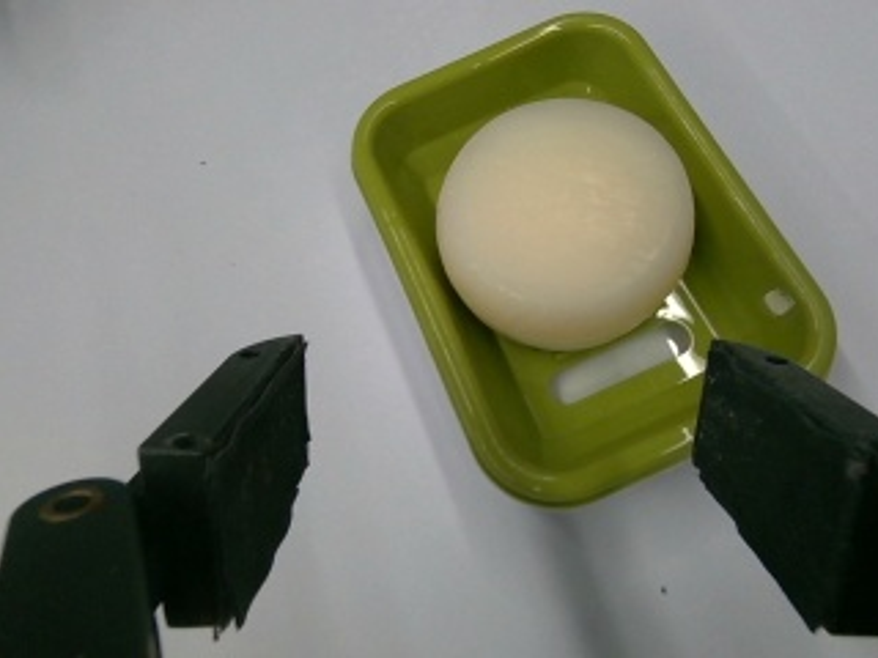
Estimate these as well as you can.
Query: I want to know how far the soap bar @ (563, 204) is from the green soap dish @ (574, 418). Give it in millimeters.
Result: 61 mm.
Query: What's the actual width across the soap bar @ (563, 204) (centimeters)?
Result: 6.4 cm.
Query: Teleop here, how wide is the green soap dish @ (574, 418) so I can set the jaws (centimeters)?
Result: 9.2 cm.
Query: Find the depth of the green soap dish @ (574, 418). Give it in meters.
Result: 0.169 m.
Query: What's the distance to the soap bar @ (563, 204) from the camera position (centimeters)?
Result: 14.3 cm.
